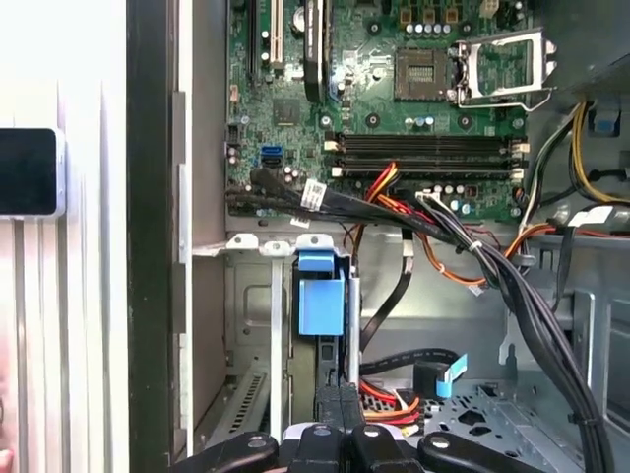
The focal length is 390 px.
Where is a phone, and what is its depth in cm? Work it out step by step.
Location: (31, 152)
Endpoints: (32, 128), (32, 217)
Size in pixels = 217 - 128 = 89 px
Actual size ≈ 7.6 cm
Distance from the camera = focal length * actual size / size in pixels = 390 * 7.6 / 89 = 33.3 cm
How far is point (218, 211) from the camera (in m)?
0.310
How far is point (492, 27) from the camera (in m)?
0.314
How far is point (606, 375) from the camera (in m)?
0.225
